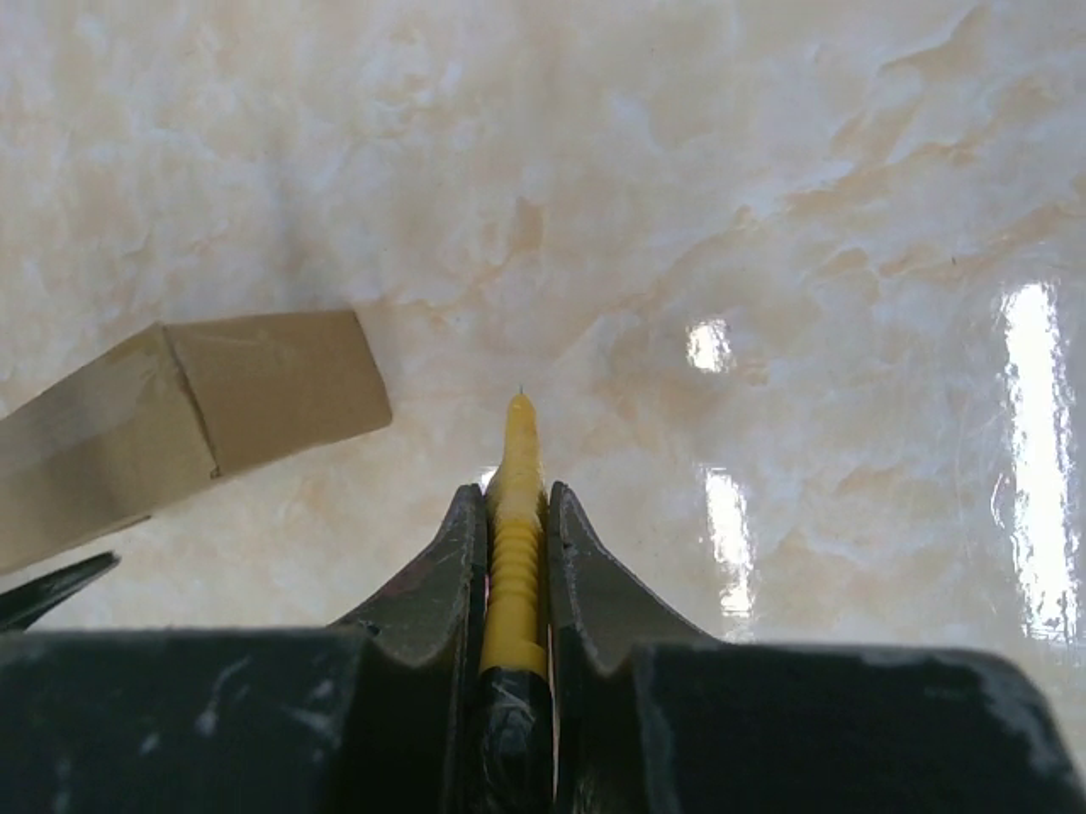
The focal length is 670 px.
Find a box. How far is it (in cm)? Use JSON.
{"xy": [190, 406], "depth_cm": 20.4}
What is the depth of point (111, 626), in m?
0.392
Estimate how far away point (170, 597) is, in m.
0.366
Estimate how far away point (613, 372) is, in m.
0.244
